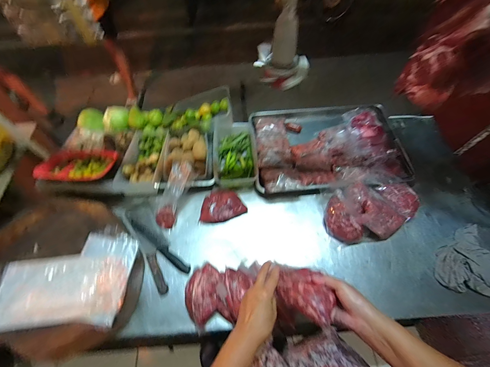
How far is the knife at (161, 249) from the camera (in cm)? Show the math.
Opposite edges: (131, 218), (189, 272)
Physical span parallel to the image plane ≈ 26.3 cm
Span in pixels = √((189 − 131)² + (272 − 218)²) = 79 px
Focal length ≈ 220 px
Distance from the camera = focal length × physical span ÷ span in pixels = 220 × 26.3 ÷ 79 = 73.2 cm
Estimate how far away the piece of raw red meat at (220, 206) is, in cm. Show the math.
Opposite edges: (200, 209), (247, 209)
Physical span parallel to the image plane ≈ 16.6 cm
Span in pixels = 247 − 200 = 47 px
Distance from the camera = focal length × physical span ÷ span in pixels = 220 × 16.6 ÷ 47 = 77.7 cm
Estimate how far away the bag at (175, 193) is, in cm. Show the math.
Opposite edges: (186, 160), (163, 228)
Physical span parallel to the image plane ≈ 24.6 cm
Span in pixels = √((186 − 163)² + (228 − 160)²) = 72 px
Distance from the camera = focal length × physical span ÷ span in pixels = 220 × 24.6 ÷ 72 = 75.2 cm
